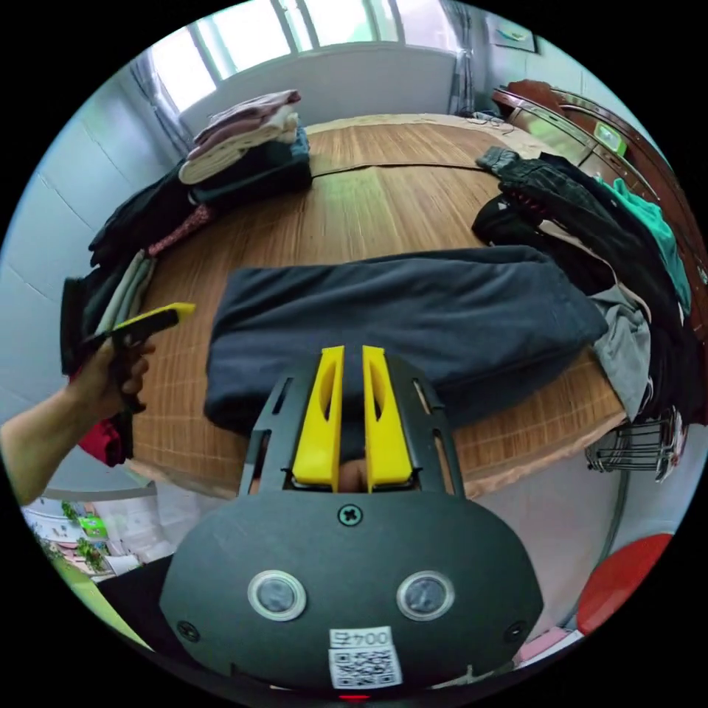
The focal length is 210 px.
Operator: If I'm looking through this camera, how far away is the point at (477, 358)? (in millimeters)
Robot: 211mm.
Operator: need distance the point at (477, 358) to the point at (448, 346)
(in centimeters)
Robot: 3.7cm.
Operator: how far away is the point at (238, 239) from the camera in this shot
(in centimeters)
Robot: 43.2cm.
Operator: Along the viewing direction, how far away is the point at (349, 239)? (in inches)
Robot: 14.7in.
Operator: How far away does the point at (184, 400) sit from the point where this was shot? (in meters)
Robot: 0.323m.
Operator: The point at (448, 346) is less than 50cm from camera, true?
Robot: Yep.
